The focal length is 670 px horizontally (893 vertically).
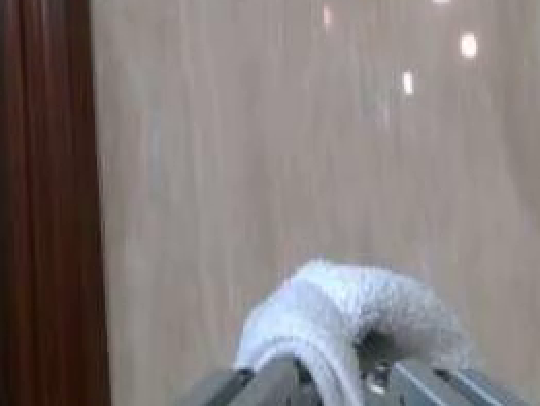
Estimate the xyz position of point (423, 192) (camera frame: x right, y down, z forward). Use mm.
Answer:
(76, -4, 327)

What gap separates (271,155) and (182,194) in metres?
0.055

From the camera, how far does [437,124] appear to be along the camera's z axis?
0.325 m

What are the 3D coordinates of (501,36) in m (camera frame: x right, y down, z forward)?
(0.111, -0.060, 0.313)

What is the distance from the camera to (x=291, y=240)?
0.352 metres

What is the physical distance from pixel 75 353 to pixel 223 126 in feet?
0.401

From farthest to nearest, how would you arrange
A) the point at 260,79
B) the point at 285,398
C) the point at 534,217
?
the point at 260,79, the point at 534,217, the point at 285,398

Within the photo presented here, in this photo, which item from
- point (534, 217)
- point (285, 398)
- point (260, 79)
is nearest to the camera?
point (285, 398)

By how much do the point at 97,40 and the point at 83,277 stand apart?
0.106 meters

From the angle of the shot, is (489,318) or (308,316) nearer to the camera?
(308,316)

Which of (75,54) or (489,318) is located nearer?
(489,318)

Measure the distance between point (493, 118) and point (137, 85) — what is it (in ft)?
0.653

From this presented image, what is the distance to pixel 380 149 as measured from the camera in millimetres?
335

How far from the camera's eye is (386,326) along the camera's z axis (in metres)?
0.193

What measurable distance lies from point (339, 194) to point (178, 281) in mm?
98

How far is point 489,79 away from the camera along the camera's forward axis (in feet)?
1.034

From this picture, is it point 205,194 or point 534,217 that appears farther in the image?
point 205,194

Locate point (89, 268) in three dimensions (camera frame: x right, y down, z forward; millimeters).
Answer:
(-98, 26, 376)

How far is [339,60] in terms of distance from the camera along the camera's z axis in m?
0.344

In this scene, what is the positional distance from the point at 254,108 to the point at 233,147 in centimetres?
2.0

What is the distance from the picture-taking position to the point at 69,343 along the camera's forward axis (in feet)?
1.230

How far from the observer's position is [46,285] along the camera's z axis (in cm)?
38.1

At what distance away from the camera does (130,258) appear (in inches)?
15.18
